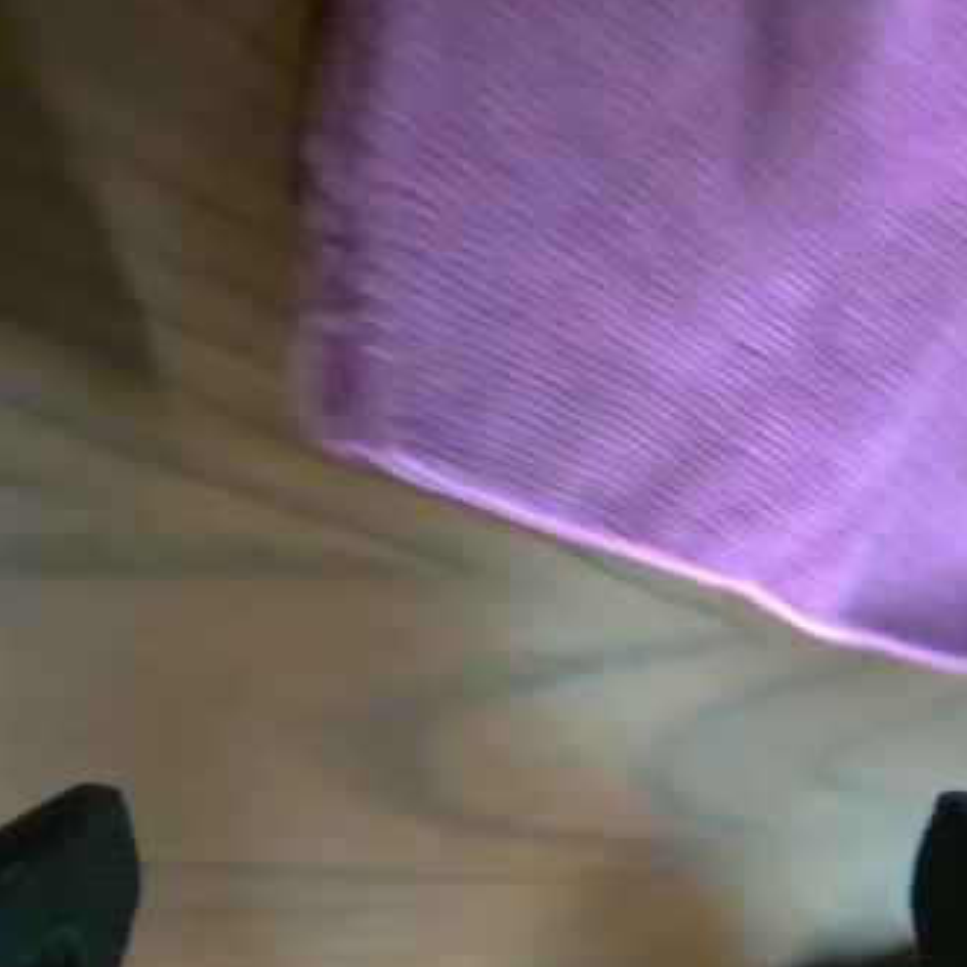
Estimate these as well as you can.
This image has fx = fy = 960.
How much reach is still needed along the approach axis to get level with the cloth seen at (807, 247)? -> 9.6cm
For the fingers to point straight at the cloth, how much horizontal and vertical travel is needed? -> 5.1cm to the right / 3.9cm up
